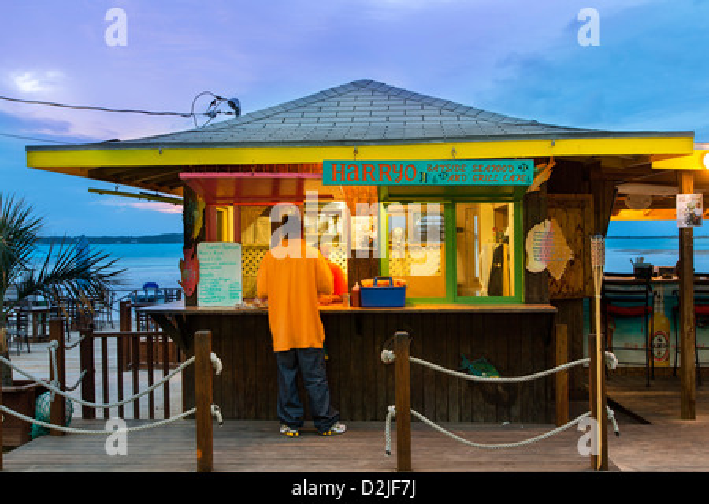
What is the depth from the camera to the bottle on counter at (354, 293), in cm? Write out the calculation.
Edge pixels: (355, 282), (356, 307)
Physical size parallel to the image plane ≈ 24.8 cm
Size in the image = sqrt((356 - 355)^2 + (307 - 282)^2) = 25 px
Focal length ≈ 680 px
Distance = focal length * physical size / size in the image = 680 * 24.8 / 25 = 674.6 cm
